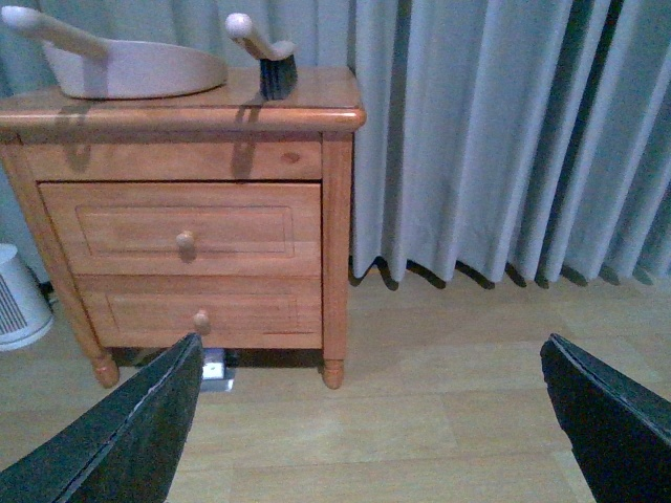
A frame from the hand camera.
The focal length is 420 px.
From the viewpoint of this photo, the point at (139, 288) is 64.7 centimeters away.
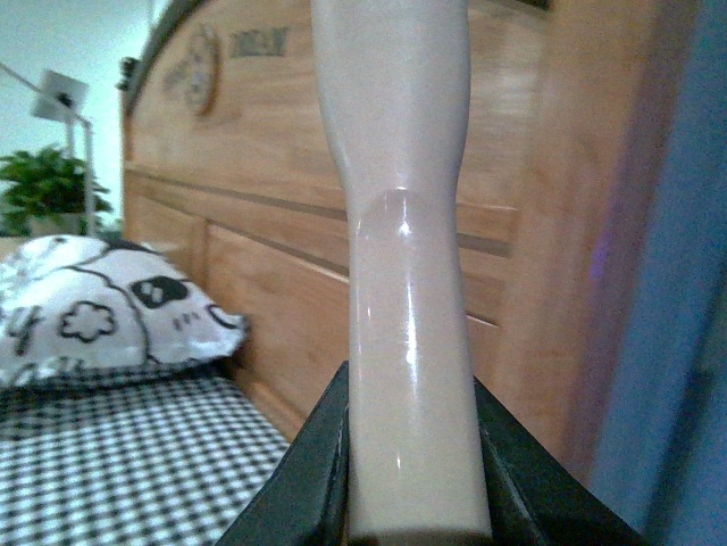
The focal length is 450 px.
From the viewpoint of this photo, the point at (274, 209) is 64.2 centimeters away.
